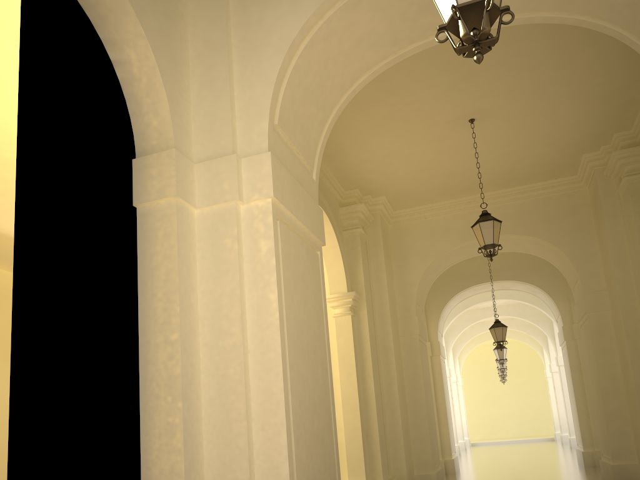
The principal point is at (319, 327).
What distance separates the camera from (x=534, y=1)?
5.41 m

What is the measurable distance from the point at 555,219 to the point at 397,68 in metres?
6.06

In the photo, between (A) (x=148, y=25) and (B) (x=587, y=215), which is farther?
(B) (x=587, y=215)

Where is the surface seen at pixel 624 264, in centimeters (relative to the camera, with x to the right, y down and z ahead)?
(592, -123, 1065)

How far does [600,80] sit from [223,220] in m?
7.12

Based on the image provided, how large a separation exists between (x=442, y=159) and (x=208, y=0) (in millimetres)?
6552

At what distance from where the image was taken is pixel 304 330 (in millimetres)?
5166

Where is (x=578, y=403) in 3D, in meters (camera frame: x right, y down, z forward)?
(7.32, 2.16, 15.50)

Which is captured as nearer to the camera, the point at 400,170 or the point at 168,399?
the point at 168,399

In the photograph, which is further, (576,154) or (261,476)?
(576,154)

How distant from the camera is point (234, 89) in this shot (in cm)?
509

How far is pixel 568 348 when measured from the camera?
51.9 feet

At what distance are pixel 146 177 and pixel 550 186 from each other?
399 inches

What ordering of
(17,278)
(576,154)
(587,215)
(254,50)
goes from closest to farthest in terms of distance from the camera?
(17,278), (254,50), (576,154), (587,215)

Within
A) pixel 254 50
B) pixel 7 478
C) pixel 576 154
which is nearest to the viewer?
pixel 7 478

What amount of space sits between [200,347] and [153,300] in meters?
0.55

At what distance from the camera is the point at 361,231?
11.7 metres

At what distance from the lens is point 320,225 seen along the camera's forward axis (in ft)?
19.7

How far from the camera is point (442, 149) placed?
408 inches

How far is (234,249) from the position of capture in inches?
186

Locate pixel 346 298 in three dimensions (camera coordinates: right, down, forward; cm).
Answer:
(54, -58, 1107)

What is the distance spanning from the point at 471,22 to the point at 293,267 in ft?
8.86

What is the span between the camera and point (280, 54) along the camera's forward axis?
4.99 m
